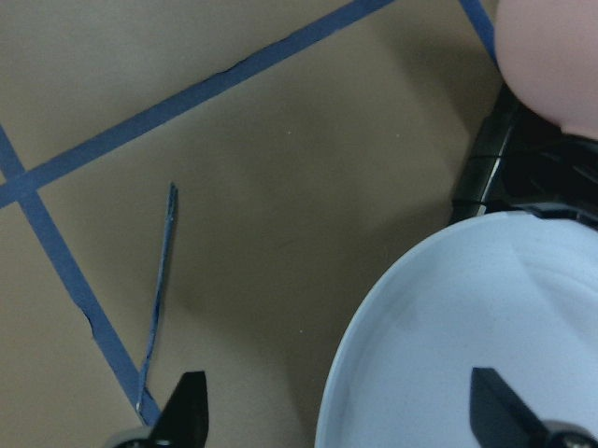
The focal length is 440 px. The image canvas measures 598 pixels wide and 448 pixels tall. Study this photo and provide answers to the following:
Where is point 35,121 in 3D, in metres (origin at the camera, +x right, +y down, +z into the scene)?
(-0.127, -0.047, 0.204)

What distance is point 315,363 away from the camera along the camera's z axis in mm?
214

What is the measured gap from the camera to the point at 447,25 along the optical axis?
0.22 m

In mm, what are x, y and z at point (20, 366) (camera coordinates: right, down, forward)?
(-133, 67, 202)

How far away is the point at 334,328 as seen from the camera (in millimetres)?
215

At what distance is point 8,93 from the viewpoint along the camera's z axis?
0.665 ft

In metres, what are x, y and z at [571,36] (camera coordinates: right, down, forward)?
(0.080, -0.057, 0.132)

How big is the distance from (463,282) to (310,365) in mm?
83

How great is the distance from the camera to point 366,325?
18.8cm

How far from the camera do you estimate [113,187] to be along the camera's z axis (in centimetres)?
20.7

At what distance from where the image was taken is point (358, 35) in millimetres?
215

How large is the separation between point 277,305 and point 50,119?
0.454 feet

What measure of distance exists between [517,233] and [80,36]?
21.9 centimetres

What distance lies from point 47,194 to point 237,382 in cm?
12.7

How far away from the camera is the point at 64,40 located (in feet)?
0.67

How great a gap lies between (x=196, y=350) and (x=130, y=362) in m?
0.03

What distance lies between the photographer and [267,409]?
8.37 inches

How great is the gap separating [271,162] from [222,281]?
6.2 cm
